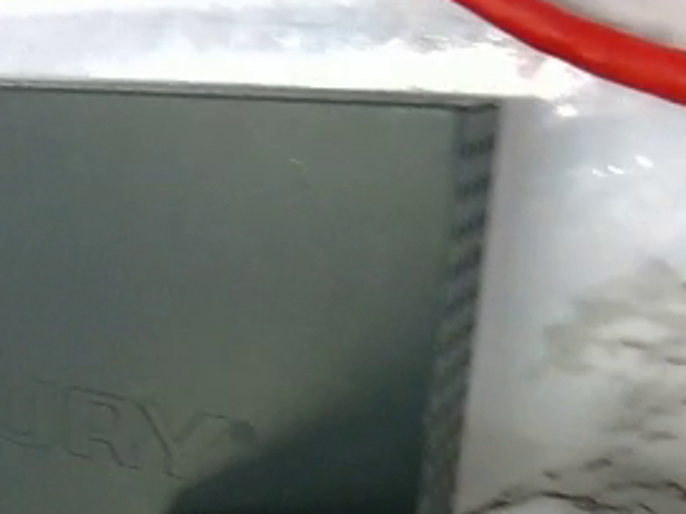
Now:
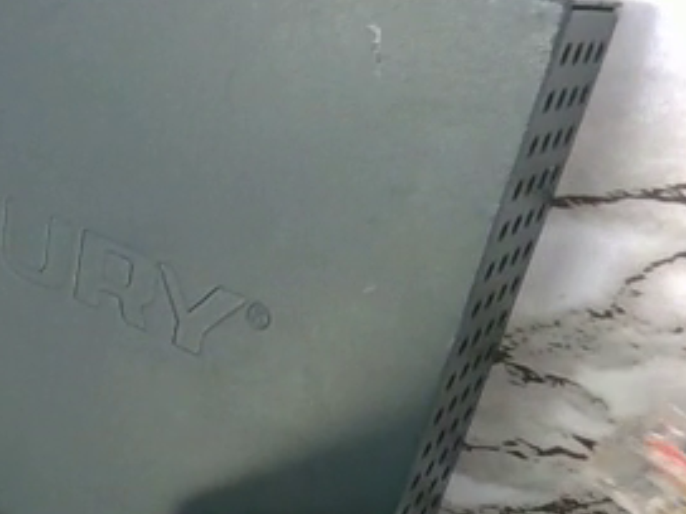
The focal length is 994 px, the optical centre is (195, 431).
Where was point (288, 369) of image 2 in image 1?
out of view
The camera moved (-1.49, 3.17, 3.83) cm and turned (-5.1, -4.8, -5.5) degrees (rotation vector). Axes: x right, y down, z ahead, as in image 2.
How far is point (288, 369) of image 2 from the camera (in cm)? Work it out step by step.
Same point in image 1: out of view, so can't triangulate
Estimated depth ≈ 13.1 cm
